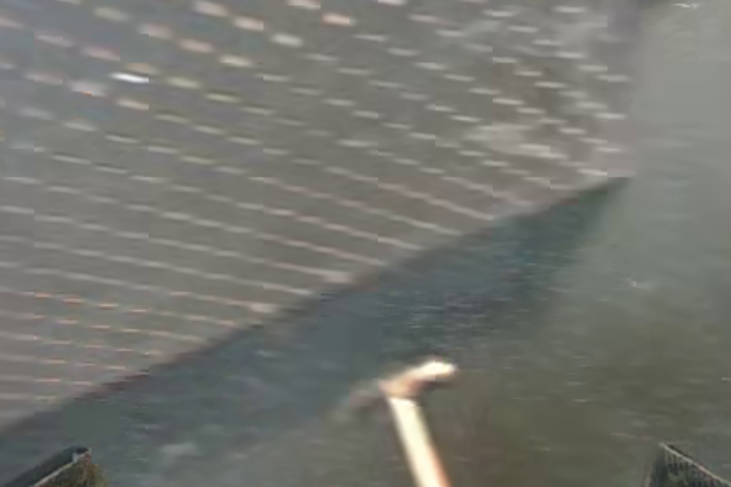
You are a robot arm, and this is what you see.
How far forward is the hammer at (x=421, y=446), measured from the fingertips along where the gripper points? About 0.171 metres.
Compute the lateral displacement of the hammer at (x=421, y=446) from the center of the fingertips. Right: 0.023 metres.
